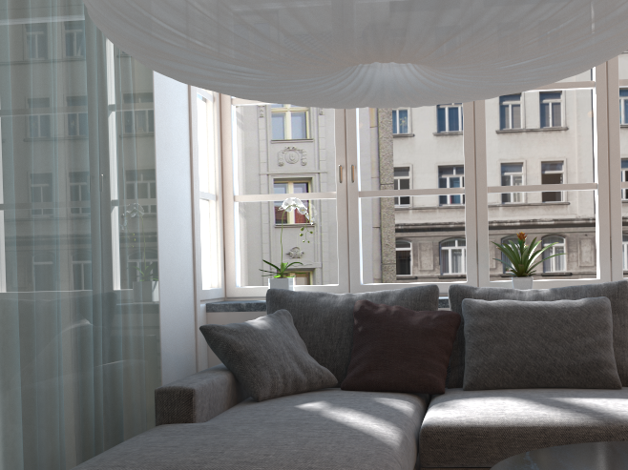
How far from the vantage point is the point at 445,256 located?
60.0 metres

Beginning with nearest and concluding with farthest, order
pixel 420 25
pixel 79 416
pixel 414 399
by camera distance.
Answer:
1. pixel 420 25
2. pixel 79 416
3. pixel 414 399

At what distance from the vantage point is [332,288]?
4552mm

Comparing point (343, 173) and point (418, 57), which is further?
point (343, 173)

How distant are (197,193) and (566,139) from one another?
55.5 meters

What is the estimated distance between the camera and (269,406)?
327 centimetres

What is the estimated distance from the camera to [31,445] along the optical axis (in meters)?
2.66

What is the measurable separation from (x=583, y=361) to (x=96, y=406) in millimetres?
1945

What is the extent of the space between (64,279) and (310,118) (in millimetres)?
60731

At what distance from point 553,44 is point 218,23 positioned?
75 cm

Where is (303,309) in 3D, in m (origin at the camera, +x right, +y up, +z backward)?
(-0.05, -0.35, -3.93)

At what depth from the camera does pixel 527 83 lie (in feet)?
7.37

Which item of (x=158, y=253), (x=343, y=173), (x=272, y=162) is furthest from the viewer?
(x=272, y=162)

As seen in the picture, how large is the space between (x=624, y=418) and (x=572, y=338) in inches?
26.2

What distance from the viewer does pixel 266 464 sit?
2.30m

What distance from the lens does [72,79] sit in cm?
304

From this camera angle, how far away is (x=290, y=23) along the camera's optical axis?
1.76m

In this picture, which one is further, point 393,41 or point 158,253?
point 158,253

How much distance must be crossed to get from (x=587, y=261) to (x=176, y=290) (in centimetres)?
5485

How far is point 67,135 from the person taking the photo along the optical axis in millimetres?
2985

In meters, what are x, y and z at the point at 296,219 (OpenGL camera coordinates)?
(-1.28, 1.11, -63.23)

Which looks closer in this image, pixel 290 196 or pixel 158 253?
pixel 158 253

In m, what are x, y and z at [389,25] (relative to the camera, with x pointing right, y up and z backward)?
(0.16, 0.43, -1.74)
